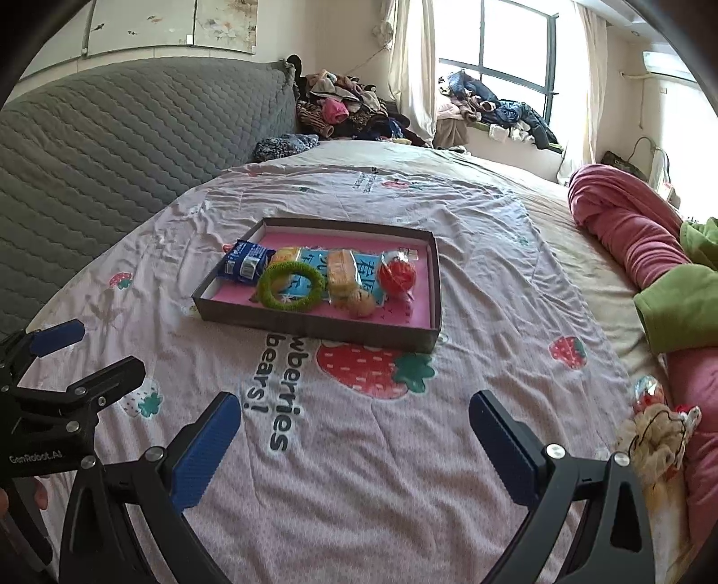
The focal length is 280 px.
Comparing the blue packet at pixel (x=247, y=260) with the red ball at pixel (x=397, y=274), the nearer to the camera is the red ball.
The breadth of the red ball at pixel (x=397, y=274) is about 4.6 centimeters.
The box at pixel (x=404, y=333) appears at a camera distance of 28.0 centimeters.
